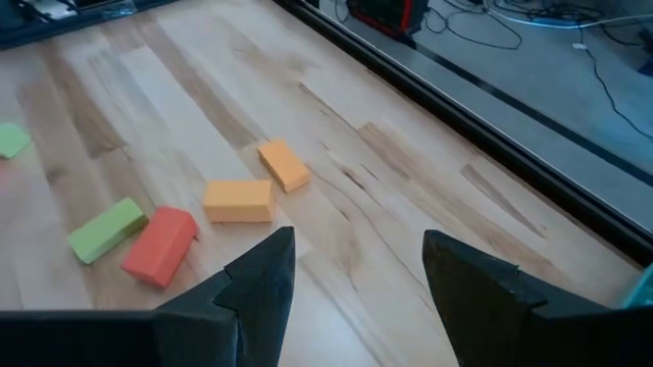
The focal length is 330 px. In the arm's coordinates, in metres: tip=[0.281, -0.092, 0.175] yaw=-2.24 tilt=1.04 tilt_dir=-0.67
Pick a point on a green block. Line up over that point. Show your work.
Green block: at (107, 228)
Where the gripper would land: (344, 361)
Offset right in the picture ≈ -0.212 m
Offset up in the picture ≈ 0.101 m
Picture right, in the arm's axes = (cos(yaw), sin(yaw)) = (cos(-2.24), sin(-2.24)) = (-0.620, -0.784)
Picture up, in the arm's axes = (-sin(yaw), cos(yaw)) = (0.784, -0.620)
Move = offset right × picture right + offset up × picture up = -0.212 × (-0.620, -0.784) + 0.101 × (0.784, -0.620) = (0.211, 0.104) m
Target = tip + move = (0.281, -0.092) + (0.211, 0.104) = (0.492, 0.012) m
Distance to move = √(0.211² + 0.104²) = 0.235 m
Lined up to begin with (within 0.02 m)? 0.235 ≥ 0.02, so no
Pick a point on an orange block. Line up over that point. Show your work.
Orange block: at (238, 200)
Where the gripper would land: (344, 361)
Offset right in the picture ≈ -0.096 m
Offset up in the picture ≈ 0.124 m
Picture right, in the arm's axes = (cos(yaw), sin(yaw)) = (cos(-2.24), sin(-2.24)) = (-0.620, -0.784)
Picture up, in the arm's axes = (-sin(yaw), cos(yaw)) = (0.784, -0.620)
Move = offset right × picture right + offset up × picture up = -0.096 × (-0.620, -0.784) + 0.124 × (0.784, -0.620) = (0.157, -0.002) m
Target = tip + move = (0.281, -0.092) + (0.157, -0.002) = (0.438, -0.094) m
Distance to move = √(0.157² + (-0.002)²) = 0.157 m
Lined up to begin with (within 0.02 m)? 0.157 ≥ 0.02, so no
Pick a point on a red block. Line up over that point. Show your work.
Red block: at (161, 245)
Where the gripper would land: (344, 361)
Offset right in the picture ≈ -0.151 m
Offset up in the picture ≈ 0.078 m
Picture right, in the arm's axes = (cos(yaw), sin(yaw)) = (cos(-2.24), sin(-2.24)) = (-0.620, -0.784)
Picture up, in the arm's axes = (-sin(yaw), cos(yaw)) = (0.784, -0.620)
Move = offset right × picture right + offset up × picture up = -0.151 × (-0.620, -0.784) + 0.078 × (0.784, -0.620) = (0.155, 0.070) m
Target = tip + move = (0.281, -0.092) + (0.155, 0.070) = (0.436, -0.022) m
Distance to move = √(0.155² + 0.070²) = 0.170 m
Lined up to begin with (within 0.02 m)? 0.170 ≥ 0.02, so no
